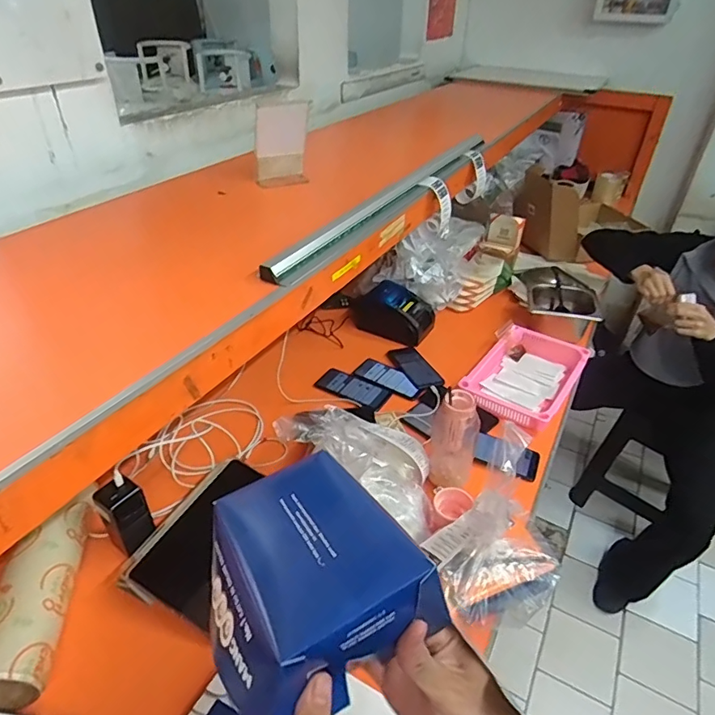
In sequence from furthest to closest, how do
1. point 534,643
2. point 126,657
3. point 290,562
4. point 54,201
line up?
point 534,643, point 54,201, point 126,657, point 290,562

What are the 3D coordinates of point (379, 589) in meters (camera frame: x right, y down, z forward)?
(0.014, 0.144, 0.310)

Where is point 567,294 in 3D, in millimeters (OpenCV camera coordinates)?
(561, -167, 1334)

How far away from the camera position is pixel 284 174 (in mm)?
1009

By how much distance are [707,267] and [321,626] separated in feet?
4.587

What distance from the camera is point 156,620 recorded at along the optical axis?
2.260 feet

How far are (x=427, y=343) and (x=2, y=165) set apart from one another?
970mm

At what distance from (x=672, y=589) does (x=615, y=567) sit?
0.616ft

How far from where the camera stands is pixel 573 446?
212.2cm

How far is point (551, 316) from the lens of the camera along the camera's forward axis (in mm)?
1248

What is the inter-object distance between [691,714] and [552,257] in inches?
53.85

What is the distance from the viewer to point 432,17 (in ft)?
6.471

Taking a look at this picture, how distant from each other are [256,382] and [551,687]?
1.169 m

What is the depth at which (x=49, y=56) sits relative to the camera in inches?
31.55

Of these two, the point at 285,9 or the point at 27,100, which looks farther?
the point at 285,9

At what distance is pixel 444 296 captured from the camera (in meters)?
1.368

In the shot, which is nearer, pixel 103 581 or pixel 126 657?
pixel 126 657

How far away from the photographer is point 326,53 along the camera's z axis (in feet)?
4.677

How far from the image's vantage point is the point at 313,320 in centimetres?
135.9

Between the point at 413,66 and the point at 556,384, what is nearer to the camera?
the point at 556,384

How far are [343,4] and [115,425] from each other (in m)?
1.441

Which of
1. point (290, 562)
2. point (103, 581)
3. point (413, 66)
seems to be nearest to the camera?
point (290, 562)

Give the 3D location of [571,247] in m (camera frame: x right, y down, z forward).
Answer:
(0.680, -0.351, 1.586)
